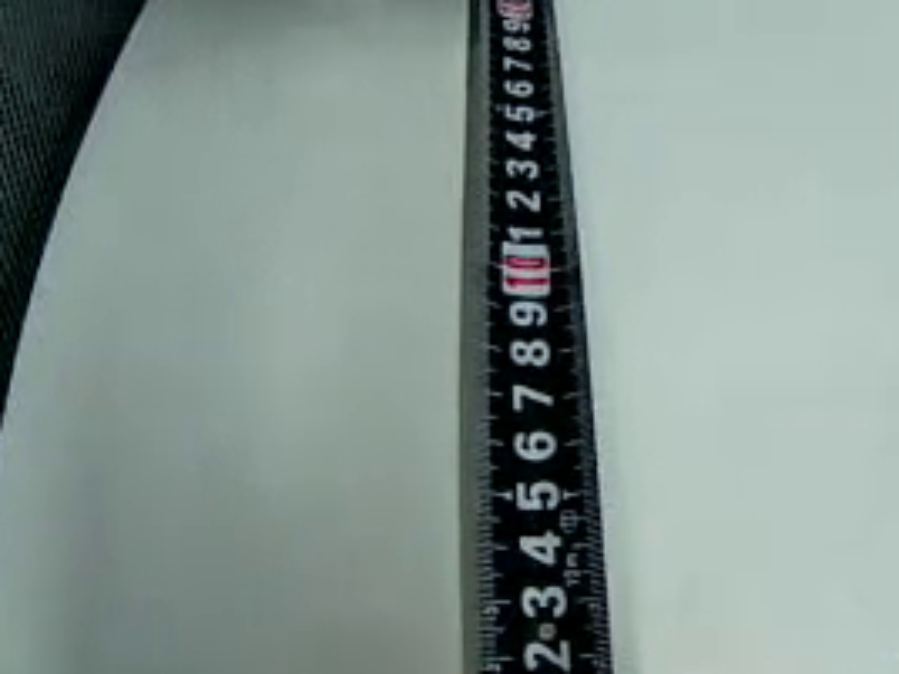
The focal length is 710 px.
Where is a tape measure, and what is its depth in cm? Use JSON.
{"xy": [545, 652], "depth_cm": 11.9}
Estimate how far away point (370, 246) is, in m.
0.172
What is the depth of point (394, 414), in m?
0.153
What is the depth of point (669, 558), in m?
0.138
